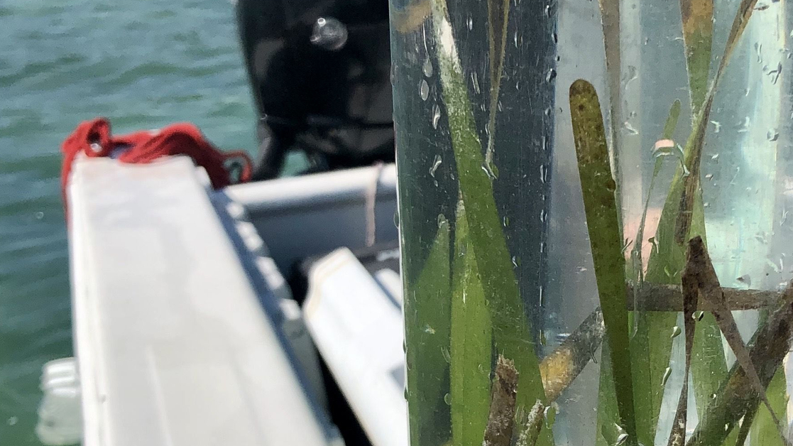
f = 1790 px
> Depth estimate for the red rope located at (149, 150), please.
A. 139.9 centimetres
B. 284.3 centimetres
B
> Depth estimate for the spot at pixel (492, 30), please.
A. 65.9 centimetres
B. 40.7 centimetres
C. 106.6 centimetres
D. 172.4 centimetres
C
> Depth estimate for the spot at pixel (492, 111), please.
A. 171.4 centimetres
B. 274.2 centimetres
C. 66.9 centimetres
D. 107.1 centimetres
D
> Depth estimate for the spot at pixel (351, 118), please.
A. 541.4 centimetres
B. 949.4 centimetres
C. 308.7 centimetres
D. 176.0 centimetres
C
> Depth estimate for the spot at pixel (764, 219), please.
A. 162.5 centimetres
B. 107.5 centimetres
B
